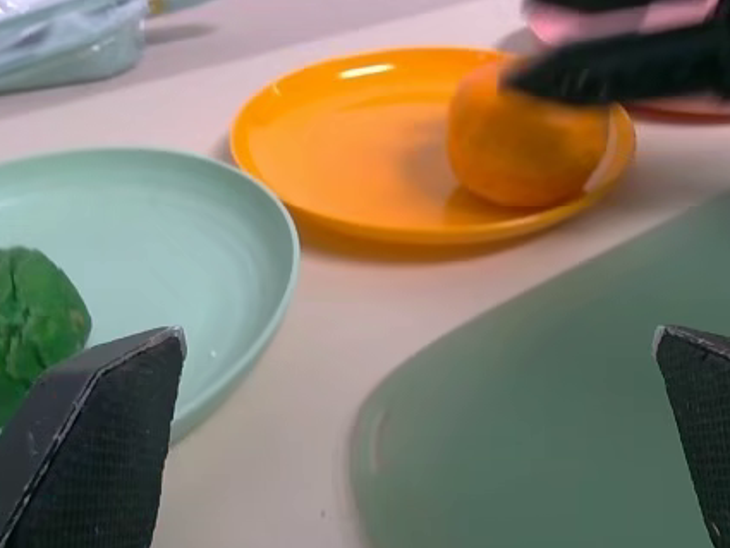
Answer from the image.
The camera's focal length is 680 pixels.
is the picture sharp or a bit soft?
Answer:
a bit soft and blurry
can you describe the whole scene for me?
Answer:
a pale table holds several colourful plates, with a green lump on a light green one and an orange ball on an orange one. dark gripper fingers show at the left and right edges, and another dark gripper-like thing reaches in from the upper right. a clear plastic container sits at the top left.
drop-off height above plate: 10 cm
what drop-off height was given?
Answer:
the drop-off height given is 10 cm above the plate.
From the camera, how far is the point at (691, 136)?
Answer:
I'd say 362 millimeters.
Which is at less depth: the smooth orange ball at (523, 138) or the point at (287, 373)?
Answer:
The point at (287, 373) is nearer.
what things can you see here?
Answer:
there are a few plates, a green lump, an orange ball, a clear plastic container, a flat green surface and some dark gripper parts.
